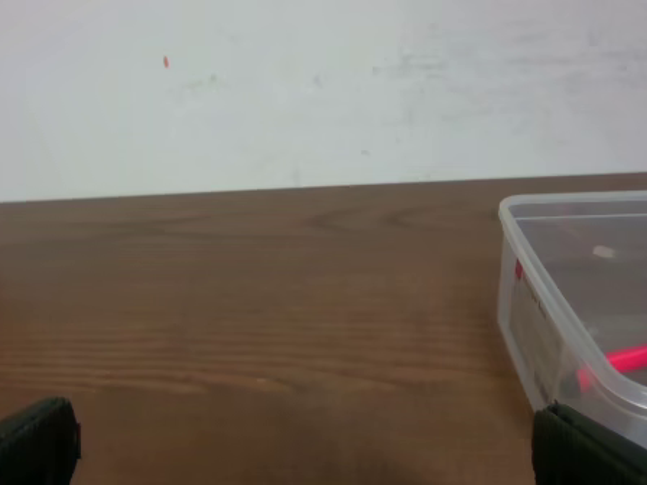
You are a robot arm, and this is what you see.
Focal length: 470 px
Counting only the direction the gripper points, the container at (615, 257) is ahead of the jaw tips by 23 centimetres.
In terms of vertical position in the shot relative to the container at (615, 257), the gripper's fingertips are further down.
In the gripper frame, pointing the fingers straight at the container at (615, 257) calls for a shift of 22 centimetres right and 7 centimetres down.
